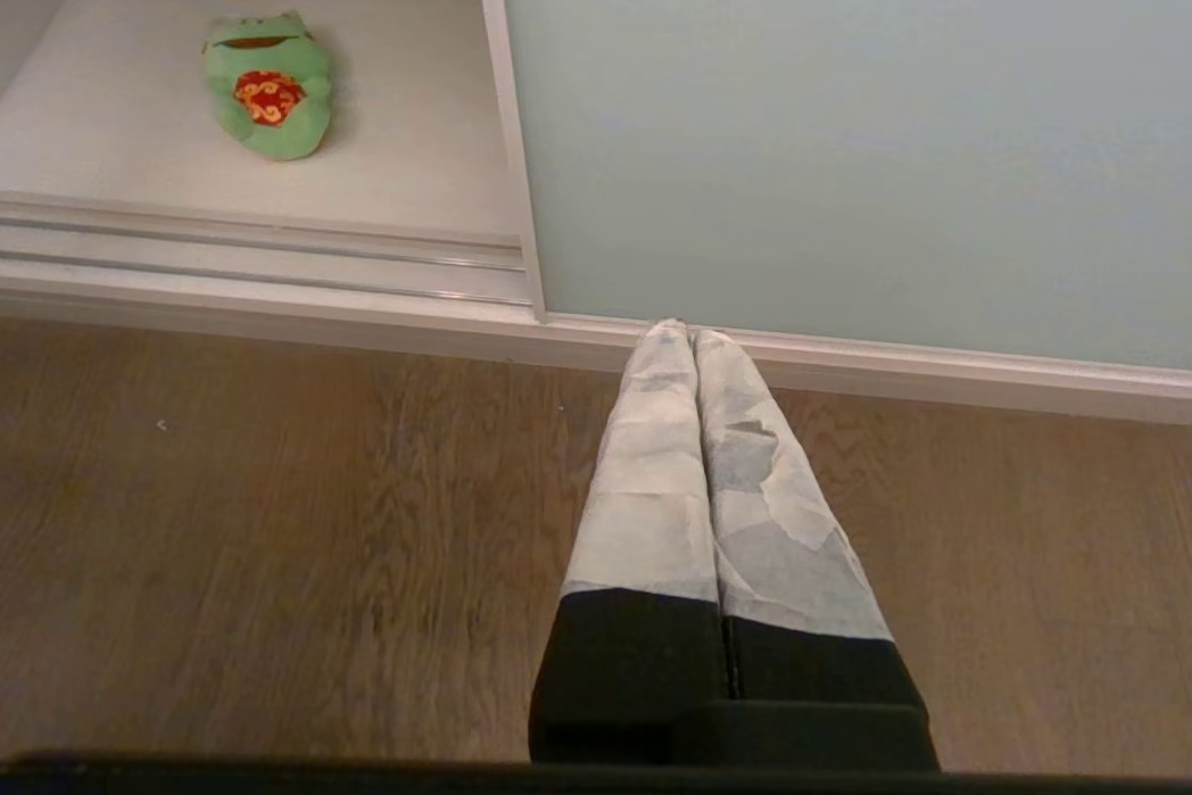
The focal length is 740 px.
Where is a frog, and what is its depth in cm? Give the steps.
Location: (265, 59)
Edge pixels: (211, 93), (330, 81)
Apparent size = √((330 - 211)² + (93 - 81)²) = 120 px
Real size ≈ 11.9 cm
Distance = focal length × real size / apparent size = 740 × 11.9 / 120 = 73.4 cm
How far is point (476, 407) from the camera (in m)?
0.75
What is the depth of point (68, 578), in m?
0.67
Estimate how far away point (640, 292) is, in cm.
66.3
